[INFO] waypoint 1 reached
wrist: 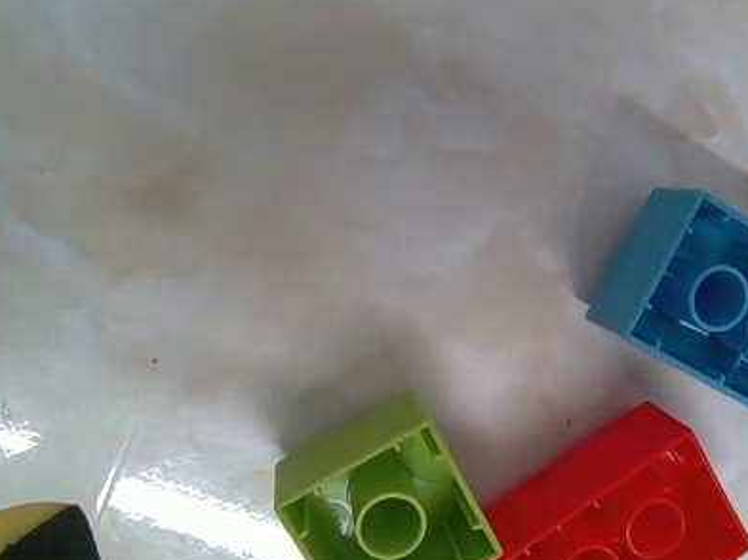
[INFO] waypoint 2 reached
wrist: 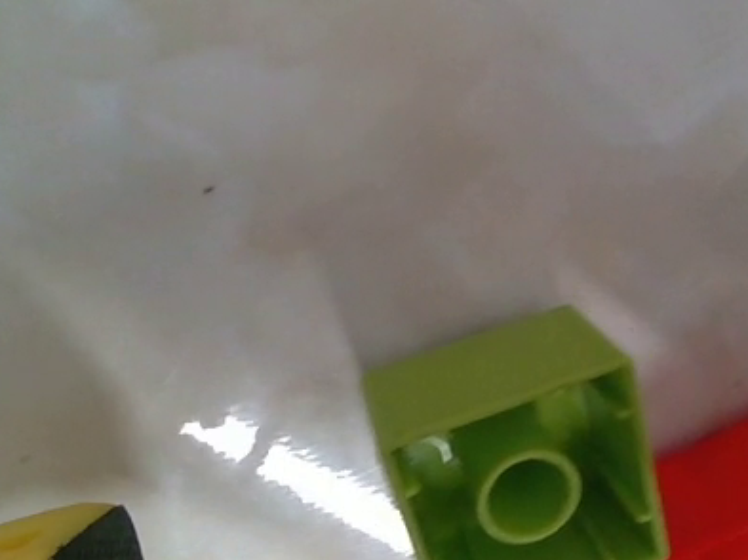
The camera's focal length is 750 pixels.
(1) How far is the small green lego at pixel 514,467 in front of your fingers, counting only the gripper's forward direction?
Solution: 1.0 cm
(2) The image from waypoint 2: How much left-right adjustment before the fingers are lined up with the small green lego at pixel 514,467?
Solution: 0.7 cm right
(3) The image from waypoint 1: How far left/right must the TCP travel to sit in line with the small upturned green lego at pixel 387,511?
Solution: 1.4 cm left
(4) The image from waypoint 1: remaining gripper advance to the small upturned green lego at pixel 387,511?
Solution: 4.1 cm
